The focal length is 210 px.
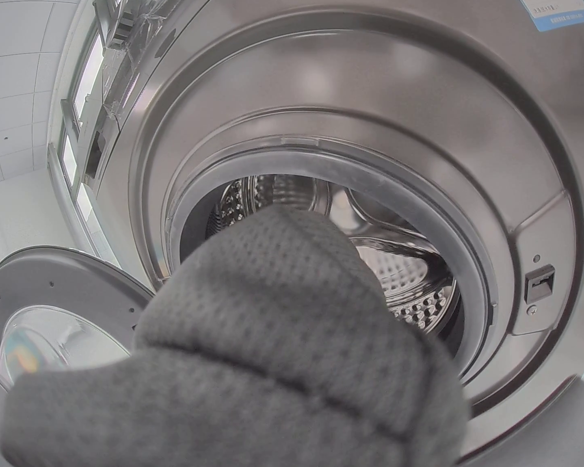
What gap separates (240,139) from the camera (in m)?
0.127

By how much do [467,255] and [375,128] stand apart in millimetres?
86

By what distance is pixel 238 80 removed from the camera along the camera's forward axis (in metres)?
0.105

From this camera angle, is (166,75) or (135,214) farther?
(135,214)

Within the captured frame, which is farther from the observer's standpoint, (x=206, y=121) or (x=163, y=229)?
(x=163, y=229)

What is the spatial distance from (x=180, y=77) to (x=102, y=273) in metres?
0.271

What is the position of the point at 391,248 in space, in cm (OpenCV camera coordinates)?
(20.4, 3.3, 41.6)

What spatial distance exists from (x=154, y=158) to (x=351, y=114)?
0.180 metres

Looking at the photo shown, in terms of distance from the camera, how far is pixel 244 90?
0.108 m

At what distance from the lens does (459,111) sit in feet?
0.230

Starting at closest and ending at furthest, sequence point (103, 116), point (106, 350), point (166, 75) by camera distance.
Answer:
1. point (166, 75)
2. point (103, 116)
3. point (106, 350)

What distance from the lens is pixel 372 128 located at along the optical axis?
0.094 meters

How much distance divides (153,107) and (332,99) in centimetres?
14.8

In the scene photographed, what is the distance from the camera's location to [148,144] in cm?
16.2

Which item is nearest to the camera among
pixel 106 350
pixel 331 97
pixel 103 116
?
pixel 331 97

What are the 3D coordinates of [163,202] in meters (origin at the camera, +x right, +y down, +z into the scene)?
(-0.136, -0.031, 0.198)

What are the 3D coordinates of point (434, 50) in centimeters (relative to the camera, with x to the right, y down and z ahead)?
(6.4, -7.7, 6.1)

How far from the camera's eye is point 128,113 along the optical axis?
0.147 metres

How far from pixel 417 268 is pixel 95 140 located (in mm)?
607

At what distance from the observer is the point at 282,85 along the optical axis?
0.098m

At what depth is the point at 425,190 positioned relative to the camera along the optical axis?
95mm

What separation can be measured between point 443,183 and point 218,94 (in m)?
0.142

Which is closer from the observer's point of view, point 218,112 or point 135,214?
point 218,112
